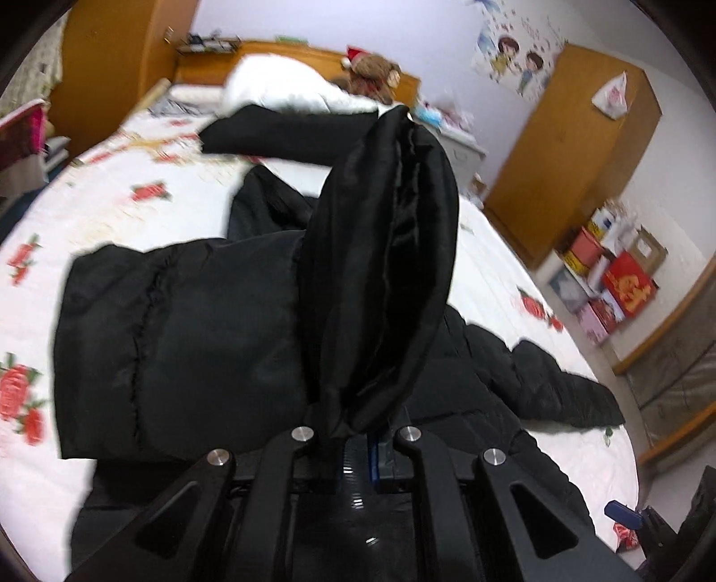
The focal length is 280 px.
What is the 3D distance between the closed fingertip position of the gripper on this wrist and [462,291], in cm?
35.8

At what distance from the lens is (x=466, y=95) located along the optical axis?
4.355ft

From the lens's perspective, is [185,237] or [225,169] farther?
[225,169]

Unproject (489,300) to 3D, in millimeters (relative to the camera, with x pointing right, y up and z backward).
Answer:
(238, 12, -442)

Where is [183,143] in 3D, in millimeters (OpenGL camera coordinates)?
(-481, 463, -561)

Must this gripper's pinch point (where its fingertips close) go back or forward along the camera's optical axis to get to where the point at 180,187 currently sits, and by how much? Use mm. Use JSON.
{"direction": "forward", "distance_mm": 276}

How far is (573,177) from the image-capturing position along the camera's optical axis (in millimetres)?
1221

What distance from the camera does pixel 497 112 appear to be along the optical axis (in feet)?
4.72

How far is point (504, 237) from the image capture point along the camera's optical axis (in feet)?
6.23

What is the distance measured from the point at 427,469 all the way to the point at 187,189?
1.776ft

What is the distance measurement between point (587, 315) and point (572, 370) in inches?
63.75

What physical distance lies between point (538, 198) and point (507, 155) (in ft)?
1.65

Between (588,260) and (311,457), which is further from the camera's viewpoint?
(588,260)

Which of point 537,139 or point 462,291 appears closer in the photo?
point 462,291

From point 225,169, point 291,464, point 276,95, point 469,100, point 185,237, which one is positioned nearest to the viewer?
point 291,464

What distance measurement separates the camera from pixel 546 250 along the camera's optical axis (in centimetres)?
153.0

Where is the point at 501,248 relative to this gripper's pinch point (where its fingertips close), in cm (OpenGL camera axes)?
(39.3, 19.2, -51.4)

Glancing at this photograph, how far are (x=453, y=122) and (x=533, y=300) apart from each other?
1213 millimetres

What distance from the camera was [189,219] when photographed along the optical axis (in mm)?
355

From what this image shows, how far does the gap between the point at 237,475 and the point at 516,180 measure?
236.1 centimetres

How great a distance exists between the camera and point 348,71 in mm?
1003

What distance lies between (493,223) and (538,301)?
5.898 ft

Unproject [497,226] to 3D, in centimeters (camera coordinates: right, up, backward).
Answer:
(117.9, 66.0, -196.4)

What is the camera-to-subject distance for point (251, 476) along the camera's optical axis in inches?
2.39

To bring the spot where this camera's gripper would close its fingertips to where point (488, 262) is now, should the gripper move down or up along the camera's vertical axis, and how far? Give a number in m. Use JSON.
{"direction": "up", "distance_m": 0.135}

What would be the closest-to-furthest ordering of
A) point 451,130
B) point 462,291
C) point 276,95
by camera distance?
1. point 462,291
2. point 276,95
3. point 451,130

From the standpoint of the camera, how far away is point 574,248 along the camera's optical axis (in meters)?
1.47
